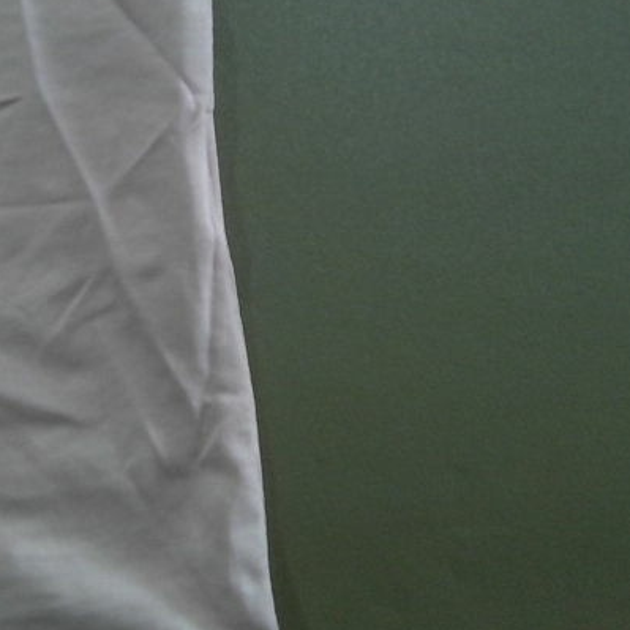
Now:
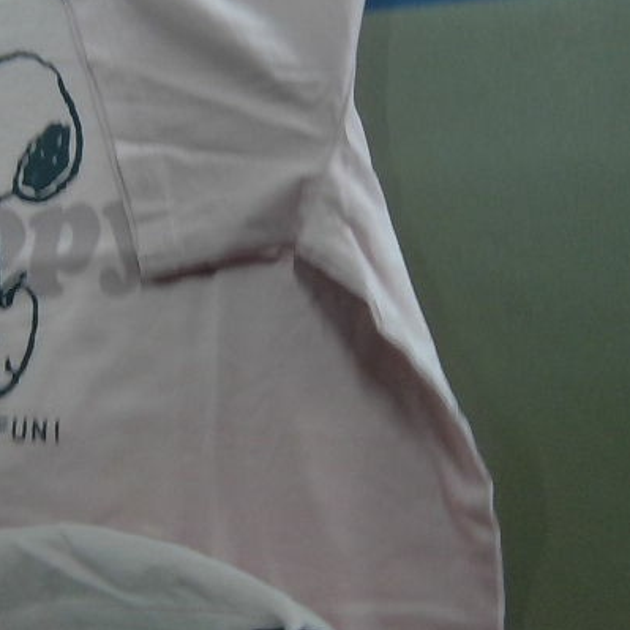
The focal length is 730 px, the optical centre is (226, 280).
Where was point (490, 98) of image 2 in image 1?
out of view
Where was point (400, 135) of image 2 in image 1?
out of view
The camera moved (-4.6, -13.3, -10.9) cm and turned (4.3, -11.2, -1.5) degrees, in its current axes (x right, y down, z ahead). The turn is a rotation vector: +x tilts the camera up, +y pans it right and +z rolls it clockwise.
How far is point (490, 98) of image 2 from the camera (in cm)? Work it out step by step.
In image 1: out of view, so can't triangulate
Estimated depth ≈ 31.1 cm
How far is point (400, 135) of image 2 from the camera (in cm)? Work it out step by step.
In image 1: out of view, so can't triangulate
Estimated depth ≈ 31.9 cm
